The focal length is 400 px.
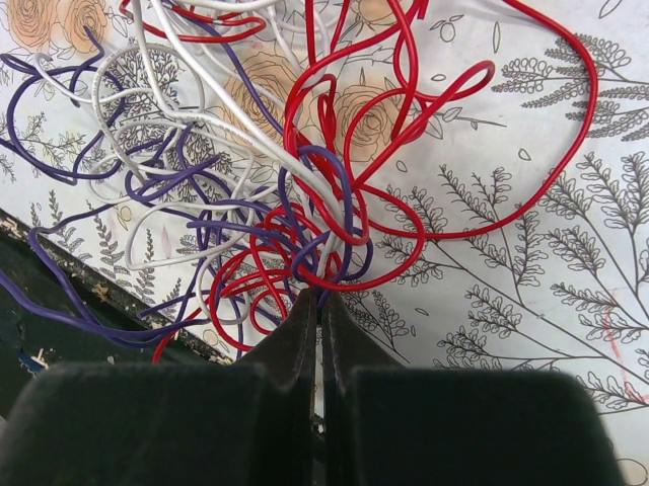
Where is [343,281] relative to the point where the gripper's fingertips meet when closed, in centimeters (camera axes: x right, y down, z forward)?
(0.8, -0.6, 0.1)

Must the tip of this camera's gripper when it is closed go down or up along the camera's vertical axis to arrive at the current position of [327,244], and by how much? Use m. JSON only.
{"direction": "up", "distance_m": 0.020}

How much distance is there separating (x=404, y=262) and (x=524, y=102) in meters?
0.060

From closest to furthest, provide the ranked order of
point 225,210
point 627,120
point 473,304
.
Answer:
point 627,120
point 473,304
point 225,210

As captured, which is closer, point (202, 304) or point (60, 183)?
point (202, 304)

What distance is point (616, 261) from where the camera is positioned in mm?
114

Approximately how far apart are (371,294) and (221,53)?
11.0 centimetres

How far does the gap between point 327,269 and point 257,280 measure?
0.139 ft

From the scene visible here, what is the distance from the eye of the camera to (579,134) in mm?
113

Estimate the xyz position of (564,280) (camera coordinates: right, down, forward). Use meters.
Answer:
(0.073, 0.010, 0.120)

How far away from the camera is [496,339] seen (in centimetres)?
13.1

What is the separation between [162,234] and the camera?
0.603 feet

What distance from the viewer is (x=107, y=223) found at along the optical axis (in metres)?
0.198

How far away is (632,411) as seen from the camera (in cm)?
11.8

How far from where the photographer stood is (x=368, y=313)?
0.485 ft

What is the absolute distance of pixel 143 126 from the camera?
17.9 centimetres

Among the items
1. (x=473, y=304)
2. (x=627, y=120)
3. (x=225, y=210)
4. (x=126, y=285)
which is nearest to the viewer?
(x=627, y=120)

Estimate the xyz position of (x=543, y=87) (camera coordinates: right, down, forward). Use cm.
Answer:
(6.4, -4.7, 11.5)

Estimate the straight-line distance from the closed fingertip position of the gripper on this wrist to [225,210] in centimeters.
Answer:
5.3

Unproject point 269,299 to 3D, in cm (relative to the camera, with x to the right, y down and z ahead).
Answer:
(-2.3, 2.1, 16.4)

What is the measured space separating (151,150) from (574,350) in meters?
0.182

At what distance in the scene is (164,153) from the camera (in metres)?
0.176

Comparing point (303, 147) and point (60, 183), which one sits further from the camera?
point (60, 183)

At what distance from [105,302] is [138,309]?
0.074ft

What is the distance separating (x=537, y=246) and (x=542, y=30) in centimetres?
6.3

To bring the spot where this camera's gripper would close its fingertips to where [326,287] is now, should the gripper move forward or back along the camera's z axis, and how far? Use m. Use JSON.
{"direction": "back", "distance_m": 0.021}
